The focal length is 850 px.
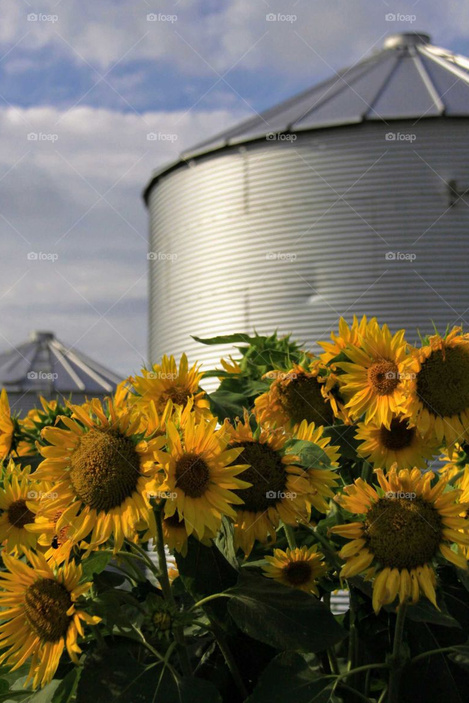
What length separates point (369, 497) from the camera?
0.83 m

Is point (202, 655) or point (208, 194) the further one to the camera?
point (208, 194)

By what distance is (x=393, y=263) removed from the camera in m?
8.82

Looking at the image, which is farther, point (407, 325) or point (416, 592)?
point (407, 325)

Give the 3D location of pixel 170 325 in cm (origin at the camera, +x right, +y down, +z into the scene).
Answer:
(-76, -31, 1005)

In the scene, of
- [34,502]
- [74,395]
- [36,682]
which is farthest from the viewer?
[74,395]

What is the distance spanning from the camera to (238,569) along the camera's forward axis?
87 cm

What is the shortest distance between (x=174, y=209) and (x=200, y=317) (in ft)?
5.34

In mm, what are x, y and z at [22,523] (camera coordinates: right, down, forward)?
(-239, 194, 961)

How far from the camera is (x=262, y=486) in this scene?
87 cm

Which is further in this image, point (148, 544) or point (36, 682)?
point (148, 544)

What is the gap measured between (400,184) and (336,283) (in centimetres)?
129

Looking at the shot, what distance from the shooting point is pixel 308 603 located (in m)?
0.80

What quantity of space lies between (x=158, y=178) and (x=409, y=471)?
34.1ft

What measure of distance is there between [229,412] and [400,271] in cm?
794

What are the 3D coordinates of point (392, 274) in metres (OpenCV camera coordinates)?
(1.64, -0.80, 8.78)

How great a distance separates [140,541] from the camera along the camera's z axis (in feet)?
2.77

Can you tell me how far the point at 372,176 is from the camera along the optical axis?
9.03m

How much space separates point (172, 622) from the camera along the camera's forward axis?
0.76 meters

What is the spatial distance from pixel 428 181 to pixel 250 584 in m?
8.63

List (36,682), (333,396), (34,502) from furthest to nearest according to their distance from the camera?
(333,396) → (34,502) → (36,682)

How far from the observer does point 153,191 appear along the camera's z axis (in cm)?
1117

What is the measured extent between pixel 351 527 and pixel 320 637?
104 mm
